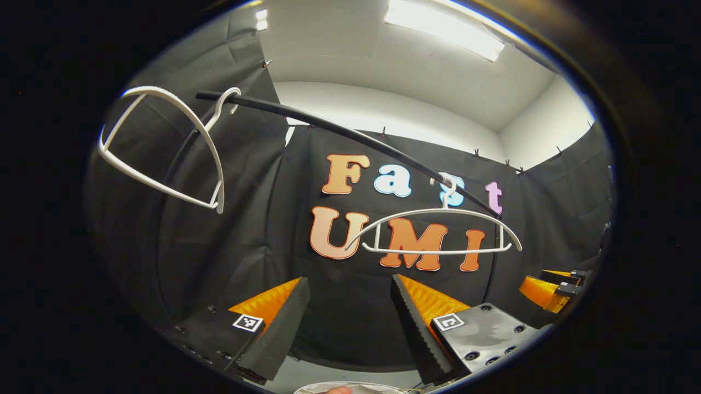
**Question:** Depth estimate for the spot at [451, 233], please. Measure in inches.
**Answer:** Somewhere near 33.6 inches.

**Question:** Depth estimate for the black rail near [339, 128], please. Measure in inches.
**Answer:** Somewhere near 10.0 inches.

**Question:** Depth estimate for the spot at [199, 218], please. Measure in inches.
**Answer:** Somewhere near 19.1 inches.

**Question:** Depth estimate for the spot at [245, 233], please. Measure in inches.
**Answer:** Somewhere near 31.1 inches.

